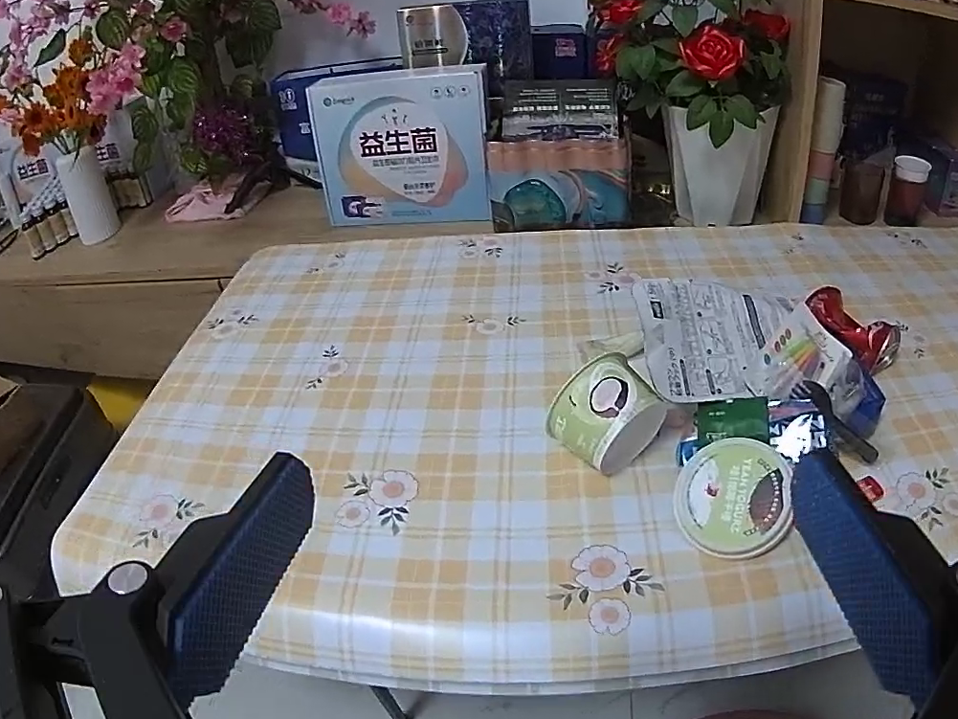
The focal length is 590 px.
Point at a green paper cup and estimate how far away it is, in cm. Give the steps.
Location: (606, 415)
Opposite edges: (571, 450), (642, 379)
Size in pixels = sqrt((642 - 571)**2 + (450 - 379)**2) = 100 px
Physical size ~ 7.4 cm
Depth = focal length * physical size / size in pixels = 590 * 7.4 / 100 = 43.7 cm
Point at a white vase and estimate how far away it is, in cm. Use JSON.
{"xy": [718, 186], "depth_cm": 81.7}
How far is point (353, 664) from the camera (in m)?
0.322
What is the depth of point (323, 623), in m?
0.332
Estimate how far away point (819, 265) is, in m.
0.713
